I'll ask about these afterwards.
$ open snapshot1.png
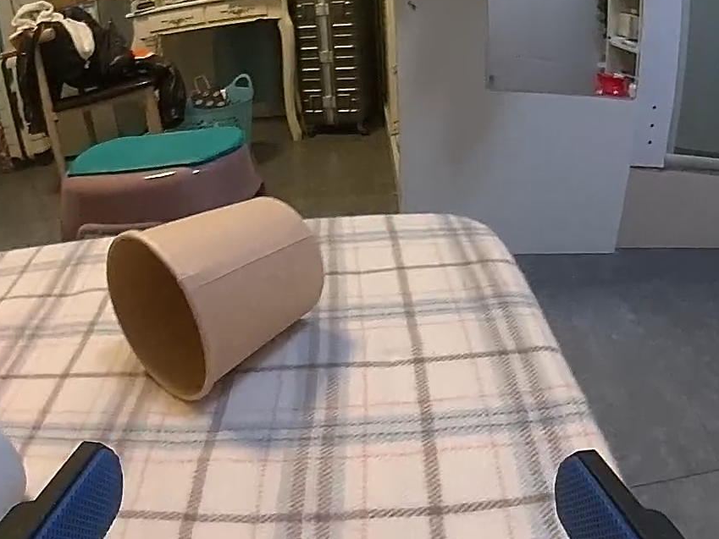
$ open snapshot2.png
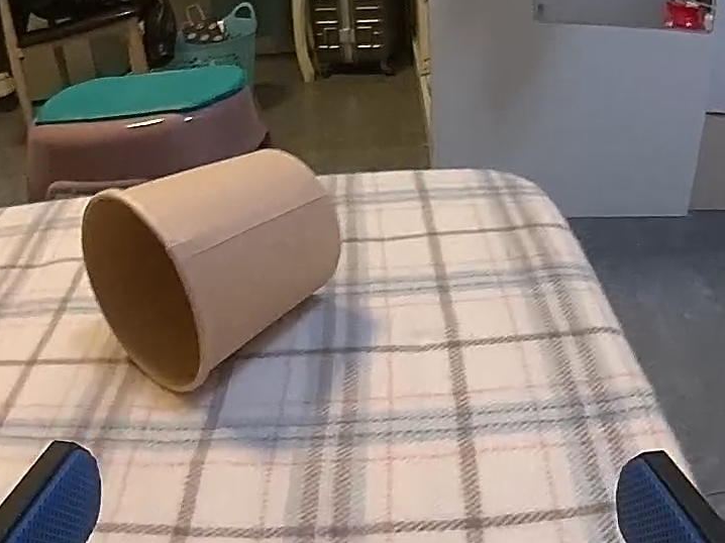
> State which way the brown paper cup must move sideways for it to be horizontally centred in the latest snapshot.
right
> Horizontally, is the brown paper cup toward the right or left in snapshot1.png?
left
